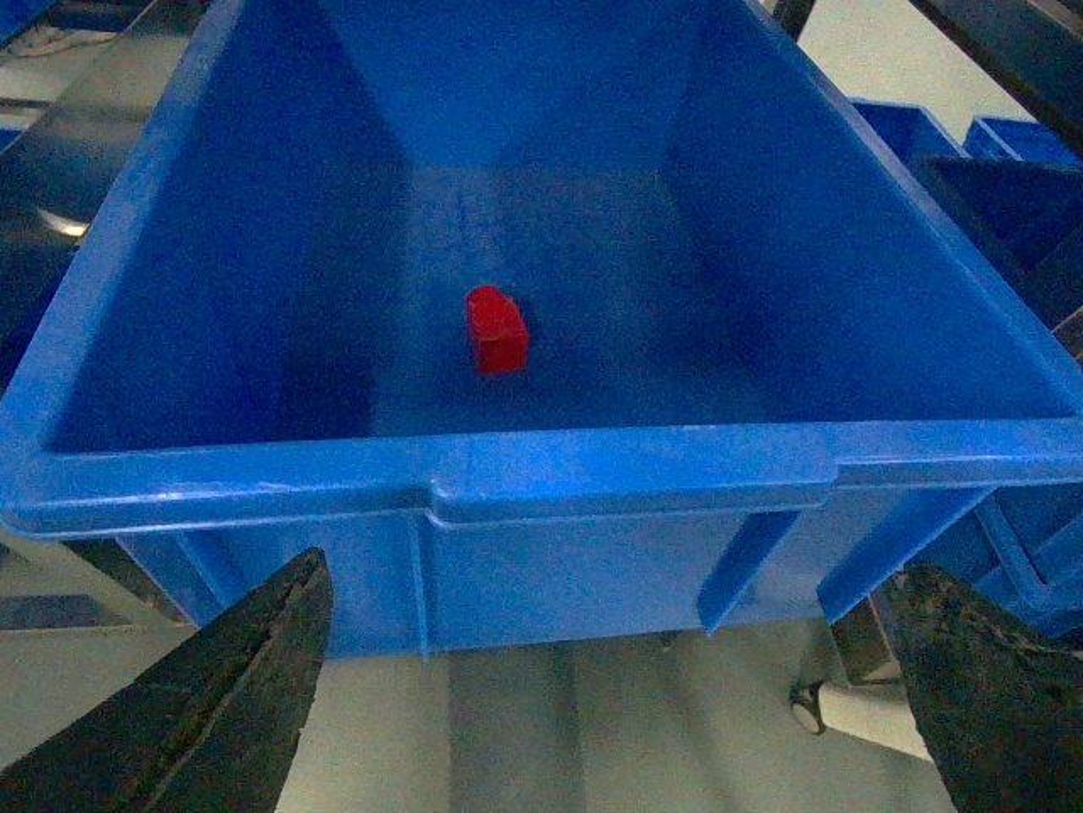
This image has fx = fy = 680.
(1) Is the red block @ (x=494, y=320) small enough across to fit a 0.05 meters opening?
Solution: Yep.
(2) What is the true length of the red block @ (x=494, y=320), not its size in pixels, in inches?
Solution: 2.3 inches.
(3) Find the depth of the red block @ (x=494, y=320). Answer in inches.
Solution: 16.9 inches.
